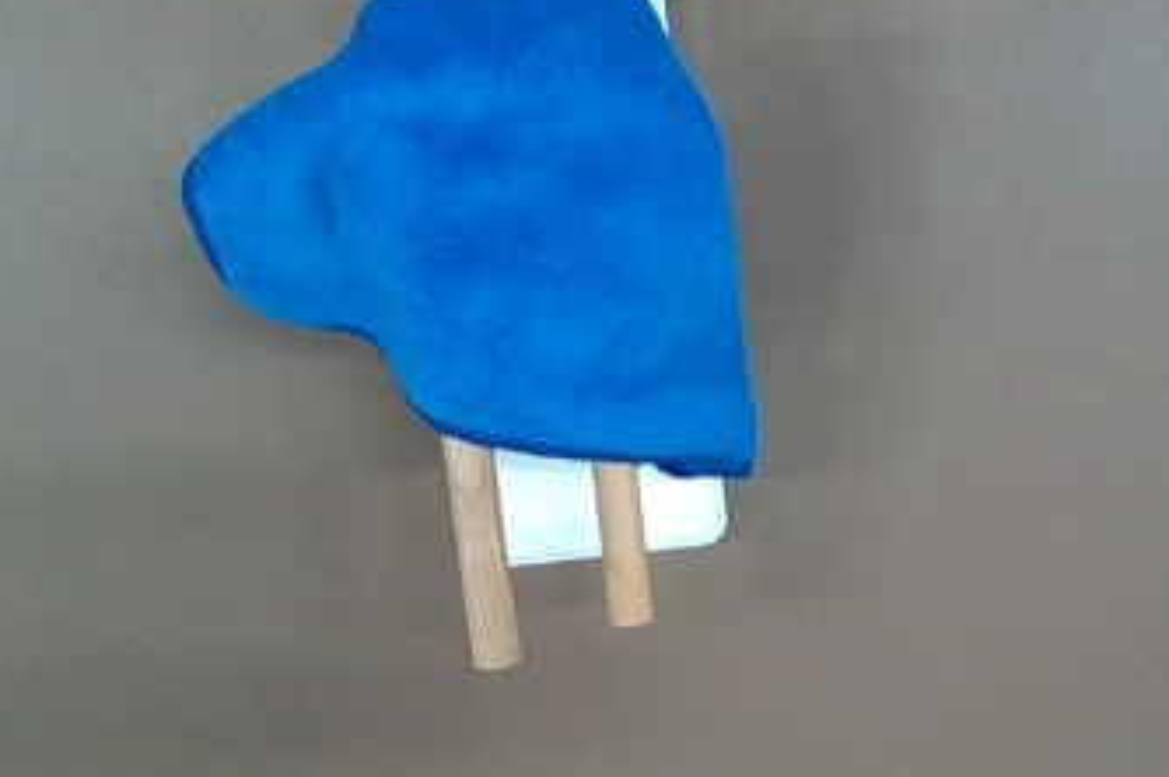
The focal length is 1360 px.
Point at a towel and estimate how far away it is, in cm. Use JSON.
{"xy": [484, 194], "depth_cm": 38.8}
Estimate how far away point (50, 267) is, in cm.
53.0
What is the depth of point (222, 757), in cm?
55.7
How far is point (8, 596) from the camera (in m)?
0.548
